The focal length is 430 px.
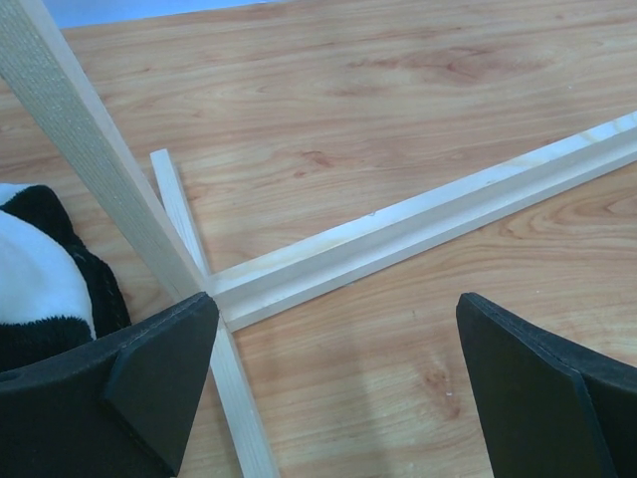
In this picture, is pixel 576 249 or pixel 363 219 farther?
pixel 576 249

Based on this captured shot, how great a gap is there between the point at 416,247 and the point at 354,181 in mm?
72

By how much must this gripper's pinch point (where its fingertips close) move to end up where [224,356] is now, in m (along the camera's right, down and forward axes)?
(-0.053, 0.040, 0.072)

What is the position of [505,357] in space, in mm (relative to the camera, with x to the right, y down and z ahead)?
(46, 29, 104)

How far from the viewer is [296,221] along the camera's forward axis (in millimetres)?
286

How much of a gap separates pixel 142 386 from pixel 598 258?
0.265 m

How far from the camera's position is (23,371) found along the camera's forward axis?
0.077 m

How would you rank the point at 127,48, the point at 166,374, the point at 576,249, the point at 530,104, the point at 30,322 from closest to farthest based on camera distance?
the point at 166,374 < the point at 30,322 < the point at 576,249 < the point at 530,104 < the point at 127,48

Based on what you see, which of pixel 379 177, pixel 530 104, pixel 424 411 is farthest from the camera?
pixel 530 104

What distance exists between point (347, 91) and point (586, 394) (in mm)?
331

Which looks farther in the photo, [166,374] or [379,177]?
[379,177]

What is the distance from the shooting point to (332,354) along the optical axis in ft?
0.761

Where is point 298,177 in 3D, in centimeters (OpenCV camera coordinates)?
(-1.4, -4.4, 30.9)

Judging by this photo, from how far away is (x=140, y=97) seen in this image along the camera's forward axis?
0.373 meters

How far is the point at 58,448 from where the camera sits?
0.224 feet

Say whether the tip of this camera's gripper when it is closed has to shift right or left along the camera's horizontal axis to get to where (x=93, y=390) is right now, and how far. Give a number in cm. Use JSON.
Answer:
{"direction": "left", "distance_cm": 4.6}

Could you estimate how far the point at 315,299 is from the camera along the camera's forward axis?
0.828 feet

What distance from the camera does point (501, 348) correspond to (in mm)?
107

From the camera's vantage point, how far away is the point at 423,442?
20.3 centimetres

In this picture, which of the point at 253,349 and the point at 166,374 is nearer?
the point at 166,374

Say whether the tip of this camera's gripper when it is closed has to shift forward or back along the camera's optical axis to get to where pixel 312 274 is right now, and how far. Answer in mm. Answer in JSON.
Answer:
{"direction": "forward", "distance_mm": 90}

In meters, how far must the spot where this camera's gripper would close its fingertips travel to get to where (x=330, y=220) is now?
0.139

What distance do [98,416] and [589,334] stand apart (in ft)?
0.794

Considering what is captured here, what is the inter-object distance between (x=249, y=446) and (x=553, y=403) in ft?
0.516

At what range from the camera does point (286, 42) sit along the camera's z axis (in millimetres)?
411

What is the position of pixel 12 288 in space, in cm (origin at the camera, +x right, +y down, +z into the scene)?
(-11.0, 1.8, 15.8)
